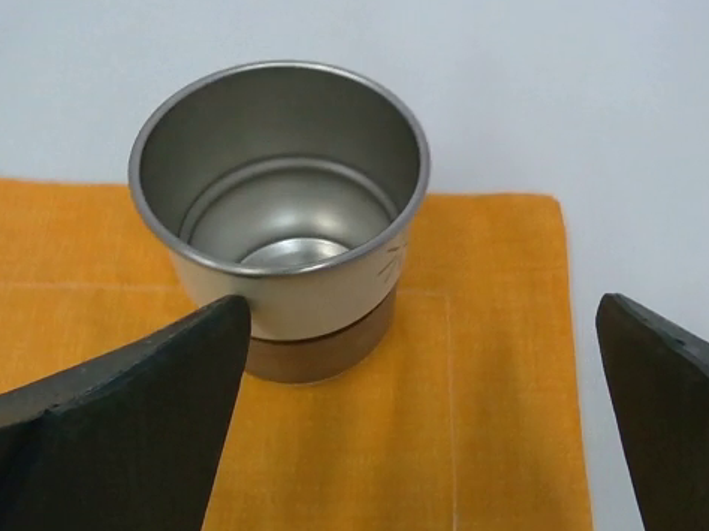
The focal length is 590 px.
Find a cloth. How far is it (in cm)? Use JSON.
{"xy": [427, 465], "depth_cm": 19.6}
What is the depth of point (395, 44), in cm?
30.2
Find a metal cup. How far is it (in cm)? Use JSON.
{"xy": [280, 172], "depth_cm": 19.8}
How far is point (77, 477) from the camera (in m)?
0.077
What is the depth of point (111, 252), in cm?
22.8
